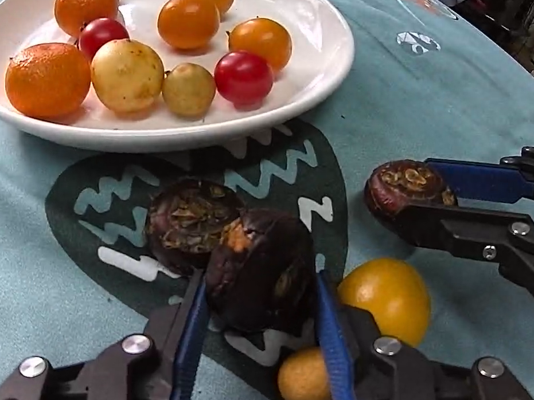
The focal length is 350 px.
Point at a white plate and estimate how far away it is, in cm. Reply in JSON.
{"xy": [19, 23], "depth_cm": 19.1}
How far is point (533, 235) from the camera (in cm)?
8.9
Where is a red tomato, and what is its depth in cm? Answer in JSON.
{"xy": [242, 74], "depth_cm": 17.0}
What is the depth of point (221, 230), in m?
0.13
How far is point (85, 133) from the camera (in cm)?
12.2
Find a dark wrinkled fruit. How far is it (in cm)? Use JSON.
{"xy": [261, 266], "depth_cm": 10.6}
